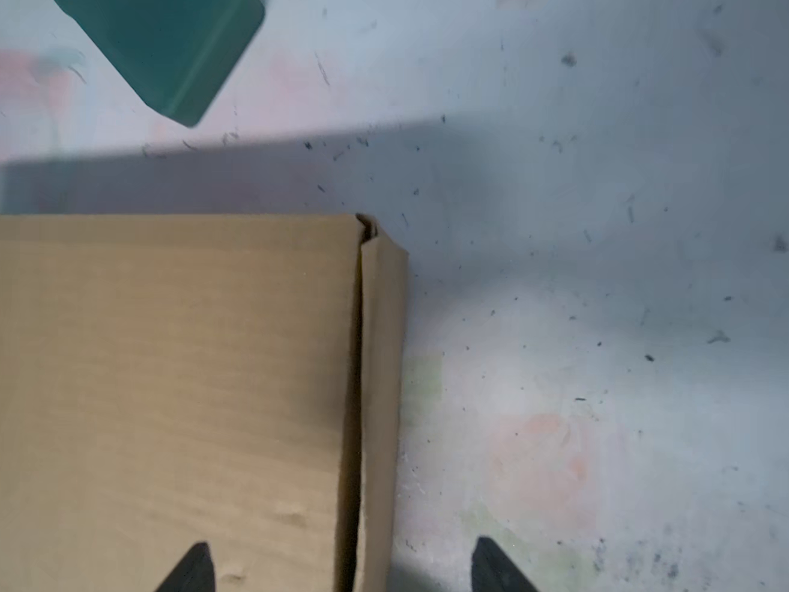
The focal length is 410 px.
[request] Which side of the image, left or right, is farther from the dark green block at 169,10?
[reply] Right.
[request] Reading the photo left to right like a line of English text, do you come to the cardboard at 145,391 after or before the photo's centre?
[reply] Before.
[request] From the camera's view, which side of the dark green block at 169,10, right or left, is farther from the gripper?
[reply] Left.
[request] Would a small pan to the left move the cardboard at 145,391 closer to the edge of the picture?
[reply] No.
